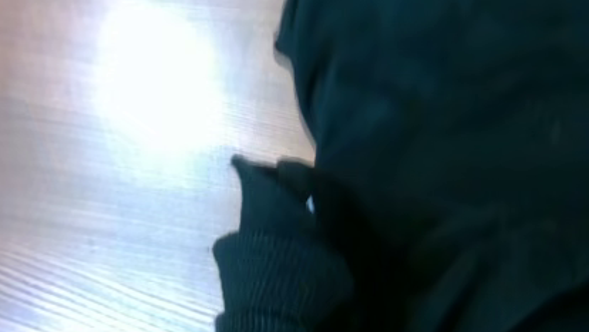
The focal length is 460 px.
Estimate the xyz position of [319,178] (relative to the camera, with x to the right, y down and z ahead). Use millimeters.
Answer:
(19, 10, 359)

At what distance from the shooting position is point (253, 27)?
0.37 meters

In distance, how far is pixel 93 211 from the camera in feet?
1.27

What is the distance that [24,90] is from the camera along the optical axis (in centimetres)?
39.6

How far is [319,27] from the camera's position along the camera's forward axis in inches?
14.23

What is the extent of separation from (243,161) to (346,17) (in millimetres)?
138

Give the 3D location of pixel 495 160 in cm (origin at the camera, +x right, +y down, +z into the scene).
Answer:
(15.3, -0.4, 34.8)

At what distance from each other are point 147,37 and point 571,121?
341 millimetres

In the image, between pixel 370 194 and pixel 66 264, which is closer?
pixel 370 194

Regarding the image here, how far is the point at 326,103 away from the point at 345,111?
0.02 meters

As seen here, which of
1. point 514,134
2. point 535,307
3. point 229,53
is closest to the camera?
point 535,307

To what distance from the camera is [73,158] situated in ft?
1.28

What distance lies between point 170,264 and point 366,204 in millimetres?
168

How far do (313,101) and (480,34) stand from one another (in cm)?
13.6

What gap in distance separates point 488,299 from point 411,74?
0.18 meters

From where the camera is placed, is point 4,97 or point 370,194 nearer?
point 370,194

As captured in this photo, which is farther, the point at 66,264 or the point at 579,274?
the point at 66,264

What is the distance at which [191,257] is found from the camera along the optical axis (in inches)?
14.88

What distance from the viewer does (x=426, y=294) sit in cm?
34.0

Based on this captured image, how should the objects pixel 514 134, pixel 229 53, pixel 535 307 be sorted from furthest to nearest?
pixel 229 53 > pixel 514 134 > pixel 535 307

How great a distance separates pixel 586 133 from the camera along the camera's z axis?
342mm

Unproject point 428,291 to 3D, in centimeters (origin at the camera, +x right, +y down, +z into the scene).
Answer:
(10.0, 9.3, 34.0)

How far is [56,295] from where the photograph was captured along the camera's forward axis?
392mm
